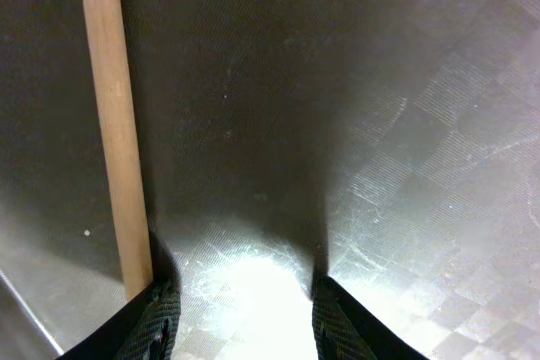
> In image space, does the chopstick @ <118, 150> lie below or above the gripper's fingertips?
Above
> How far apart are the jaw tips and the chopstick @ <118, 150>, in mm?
Around 53mm
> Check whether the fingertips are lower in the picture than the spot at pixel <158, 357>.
No
